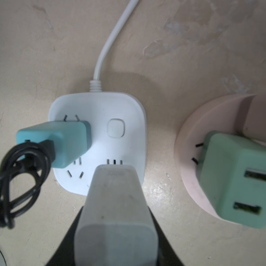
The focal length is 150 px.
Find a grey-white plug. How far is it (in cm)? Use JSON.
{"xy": [115, 202], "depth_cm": 6.8}
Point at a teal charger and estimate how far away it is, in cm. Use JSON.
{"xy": [62, 142], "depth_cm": 9.9}
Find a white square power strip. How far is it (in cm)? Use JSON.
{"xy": [125, 110], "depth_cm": 13.0}
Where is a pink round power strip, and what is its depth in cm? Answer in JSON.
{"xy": [189, 142], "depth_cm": 12.3}
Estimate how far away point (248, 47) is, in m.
0.12
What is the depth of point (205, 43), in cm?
13.1
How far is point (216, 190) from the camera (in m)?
0.09
